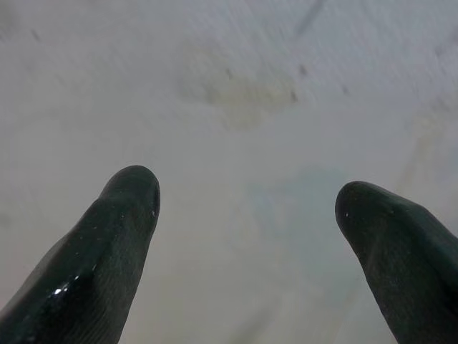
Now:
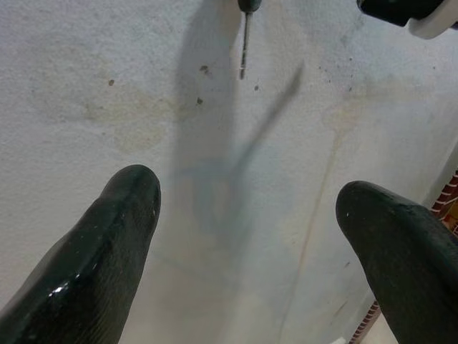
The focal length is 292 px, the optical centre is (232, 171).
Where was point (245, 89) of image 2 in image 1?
[335, 92]
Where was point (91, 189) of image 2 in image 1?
[197, 157]
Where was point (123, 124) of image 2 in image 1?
[231, 108]
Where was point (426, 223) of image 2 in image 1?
on the gripper
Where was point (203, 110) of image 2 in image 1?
[296, 104]
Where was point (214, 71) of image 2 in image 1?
[311, 72]
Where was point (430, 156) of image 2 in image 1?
out of view
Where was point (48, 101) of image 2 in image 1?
[184, 83]
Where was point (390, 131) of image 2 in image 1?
out of view
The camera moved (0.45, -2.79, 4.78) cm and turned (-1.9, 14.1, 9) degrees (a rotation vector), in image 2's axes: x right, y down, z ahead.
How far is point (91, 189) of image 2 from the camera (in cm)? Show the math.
Match in image 1: (197, 157)
Lens distortion: small
Corrected for the turn = (197, 157) rotated by (1.9, -14.1, -9) degrees = (118, 158)
Parallax in y = 158 - 189 = -31 px
Pixels from centre = 158 - 171 = -13 px
Depth = (focal length * move down - pixels from centre * move ahead) / parallax = (292 * (-2.79) - (-13) * 4.78) / (-31) = (-814.68 - (-62.14)) / (-31) = -752.54 / (-31) = 24.3 cm
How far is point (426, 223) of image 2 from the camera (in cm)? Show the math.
Match in image 1: it moves with the camera, so can't triangulate
Estimated depth ~ 6.8 cm
